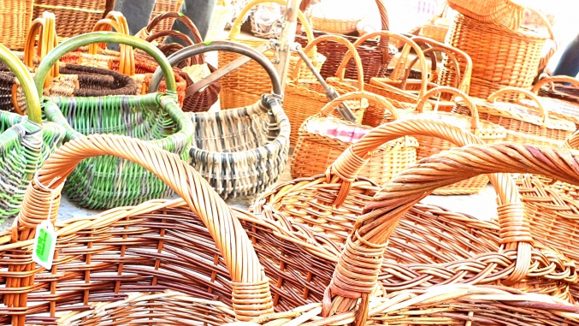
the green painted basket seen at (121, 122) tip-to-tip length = 36 cm
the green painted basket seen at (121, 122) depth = 239 cm
